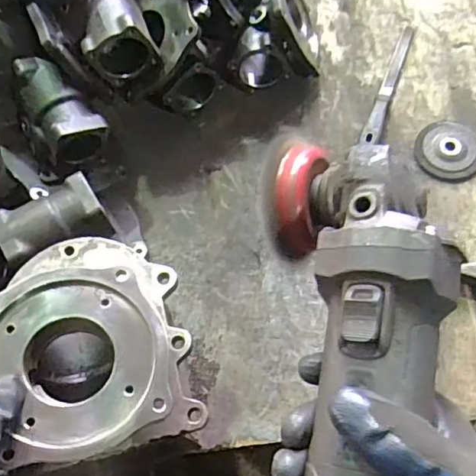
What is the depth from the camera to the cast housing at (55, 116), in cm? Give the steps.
Opposite edges: (13, 64), (98, 156)
Real size across the line of sight: about 16.1 cm
Size in the image = sqrt((98 - 13)^2 + (156 - 64)^2) = 125 px
Focal length: about 550 px
Depth = focal length * real size / size in the image = 550 * 16.1 / 125 = 70.8 cm
